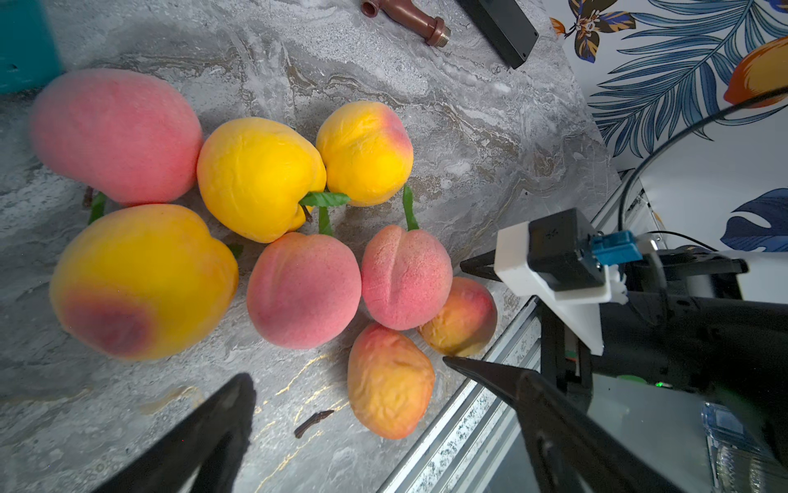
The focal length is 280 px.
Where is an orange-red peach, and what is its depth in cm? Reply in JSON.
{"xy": [390, 370], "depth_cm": 19.8}
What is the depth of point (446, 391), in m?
0.283
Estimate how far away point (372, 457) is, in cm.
24.2
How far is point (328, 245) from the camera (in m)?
0.189
